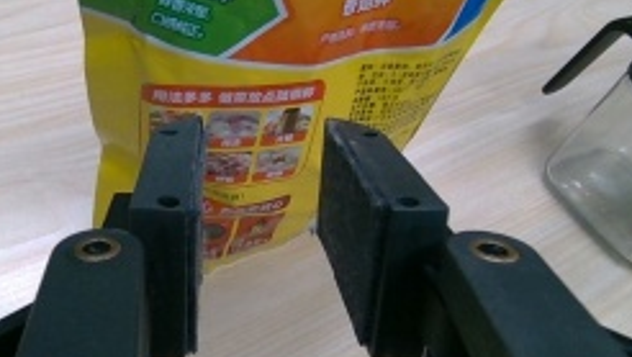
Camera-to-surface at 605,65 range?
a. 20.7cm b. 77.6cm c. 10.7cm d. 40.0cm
d.
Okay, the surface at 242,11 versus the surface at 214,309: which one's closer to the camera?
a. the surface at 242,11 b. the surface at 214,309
a.
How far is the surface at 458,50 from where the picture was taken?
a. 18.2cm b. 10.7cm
a.
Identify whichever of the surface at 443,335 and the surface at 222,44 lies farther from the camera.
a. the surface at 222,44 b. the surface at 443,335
a.
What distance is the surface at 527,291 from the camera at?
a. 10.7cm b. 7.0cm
b.
